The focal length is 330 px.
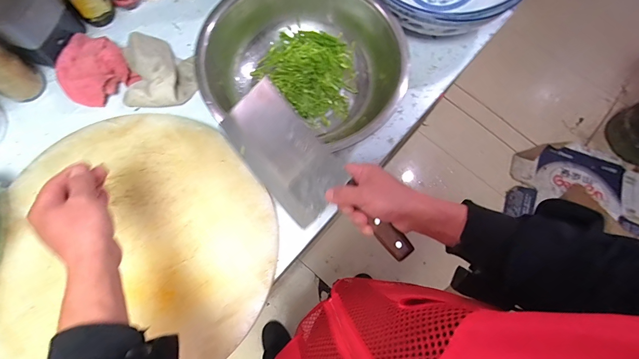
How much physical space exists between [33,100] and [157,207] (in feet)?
1.23

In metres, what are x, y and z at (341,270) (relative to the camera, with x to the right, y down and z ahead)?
(0.092, 0.388, 1.387)

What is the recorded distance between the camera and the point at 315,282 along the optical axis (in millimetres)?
1381

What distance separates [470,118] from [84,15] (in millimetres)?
1599

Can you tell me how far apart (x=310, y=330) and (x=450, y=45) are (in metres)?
0.64

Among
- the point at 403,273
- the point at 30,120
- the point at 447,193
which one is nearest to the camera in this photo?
the point at 30,120

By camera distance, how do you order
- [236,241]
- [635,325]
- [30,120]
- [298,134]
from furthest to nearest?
[30,120] > [236,241] > [298,134] > [635,325]

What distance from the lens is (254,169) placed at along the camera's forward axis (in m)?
0.48

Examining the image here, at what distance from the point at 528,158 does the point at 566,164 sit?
0.589 feet

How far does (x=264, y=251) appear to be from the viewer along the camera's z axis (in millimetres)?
533

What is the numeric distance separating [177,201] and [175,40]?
37.8 centimetres

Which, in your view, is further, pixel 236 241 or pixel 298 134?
pixel 236 241

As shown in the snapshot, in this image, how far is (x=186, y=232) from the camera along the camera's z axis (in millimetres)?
543

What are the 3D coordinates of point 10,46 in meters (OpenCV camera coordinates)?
(-0.565, -0.243, 0.595)

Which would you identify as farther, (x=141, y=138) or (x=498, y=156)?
(x=498, y=156)

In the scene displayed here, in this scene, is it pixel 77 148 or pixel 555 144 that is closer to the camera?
pixel 77 148

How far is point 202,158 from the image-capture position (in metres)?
0.58

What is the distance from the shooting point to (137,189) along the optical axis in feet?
1.83

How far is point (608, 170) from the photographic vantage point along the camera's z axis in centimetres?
159.6

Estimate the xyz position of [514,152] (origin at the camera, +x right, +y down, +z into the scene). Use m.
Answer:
(0.976, -0.137, 1.633)

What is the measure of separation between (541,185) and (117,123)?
68.57 inches

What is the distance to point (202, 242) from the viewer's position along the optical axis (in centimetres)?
54.0

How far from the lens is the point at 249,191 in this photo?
56.1 centimetres
